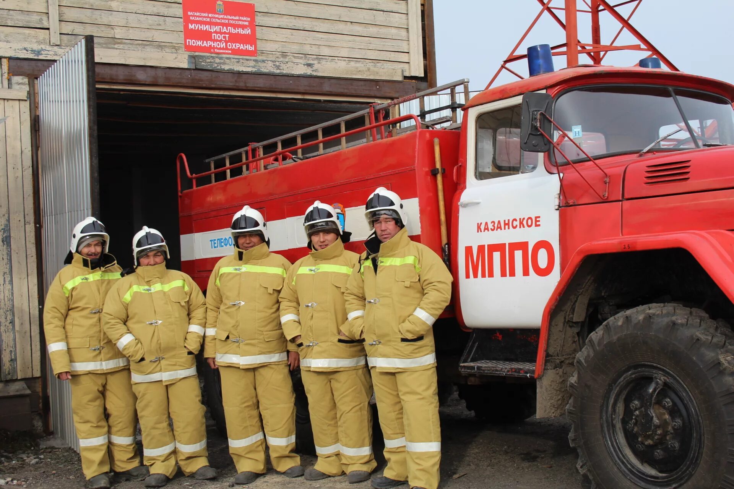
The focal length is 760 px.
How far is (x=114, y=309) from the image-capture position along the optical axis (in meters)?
5.81

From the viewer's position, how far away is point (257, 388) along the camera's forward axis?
5.81 m

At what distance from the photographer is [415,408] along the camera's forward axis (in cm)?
493

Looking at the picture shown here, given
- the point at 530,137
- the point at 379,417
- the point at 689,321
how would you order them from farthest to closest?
the point at 379,417, the point at 530,137, the point at 689,321

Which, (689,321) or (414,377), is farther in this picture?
(414,377)

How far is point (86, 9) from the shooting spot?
27.3 ft

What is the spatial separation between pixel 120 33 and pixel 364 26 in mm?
3070

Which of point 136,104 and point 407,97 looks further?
point 136,104

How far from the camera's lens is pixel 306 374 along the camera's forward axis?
18.5 feet

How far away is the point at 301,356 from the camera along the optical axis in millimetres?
5680

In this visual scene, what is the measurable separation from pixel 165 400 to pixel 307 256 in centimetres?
157

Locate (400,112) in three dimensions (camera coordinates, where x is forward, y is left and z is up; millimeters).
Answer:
(7262, -320, 1260)

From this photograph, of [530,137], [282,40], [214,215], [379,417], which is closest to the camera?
[530,137]

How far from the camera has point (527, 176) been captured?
470cm

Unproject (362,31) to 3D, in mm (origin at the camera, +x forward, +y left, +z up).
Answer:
(9828, 62, 2764)

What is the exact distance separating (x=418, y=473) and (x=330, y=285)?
147 cm

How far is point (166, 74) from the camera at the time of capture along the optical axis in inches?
344

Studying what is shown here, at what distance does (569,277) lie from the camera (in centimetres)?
416

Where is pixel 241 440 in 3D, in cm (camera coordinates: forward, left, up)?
(577, 95, -149)

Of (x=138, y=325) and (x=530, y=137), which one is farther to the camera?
(x=138, y=325)

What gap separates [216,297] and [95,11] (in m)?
4.20

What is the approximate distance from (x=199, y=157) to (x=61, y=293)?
9175 mm

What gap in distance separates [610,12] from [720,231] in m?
11.6
